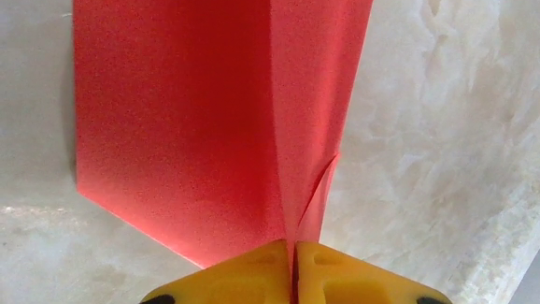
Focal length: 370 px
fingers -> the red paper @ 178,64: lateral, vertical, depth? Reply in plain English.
About 3.1 cm left, 4.4 cm up and 2.4 cm forward.
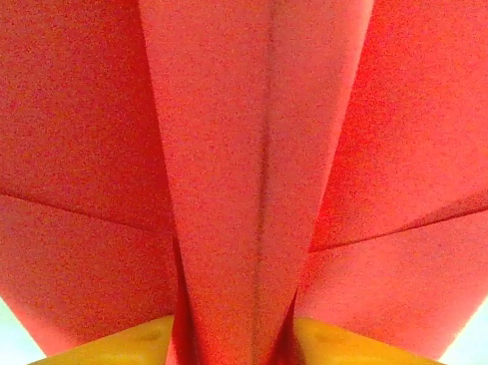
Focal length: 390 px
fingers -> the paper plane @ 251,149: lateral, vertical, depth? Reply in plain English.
About 0.2 cm right, 5.1 cm up and 1.0 cm back.
